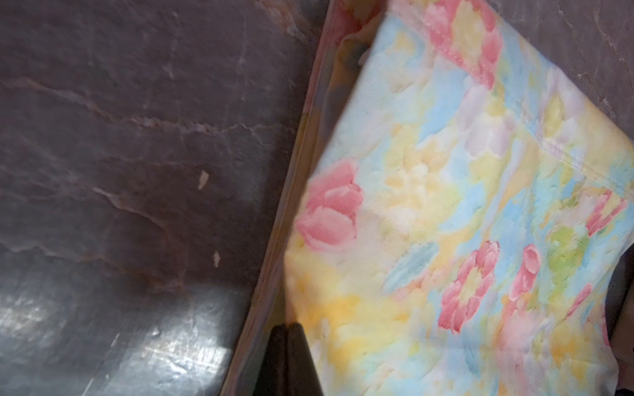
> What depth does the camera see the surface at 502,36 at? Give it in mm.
Estimated at 117 mm.
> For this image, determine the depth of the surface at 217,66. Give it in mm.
91 mm, roughly.
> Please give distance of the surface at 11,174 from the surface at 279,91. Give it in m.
approx 0.09 m
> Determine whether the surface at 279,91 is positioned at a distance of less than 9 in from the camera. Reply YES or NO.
YES
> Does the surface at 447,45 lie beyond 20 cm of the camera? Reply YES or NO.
NO
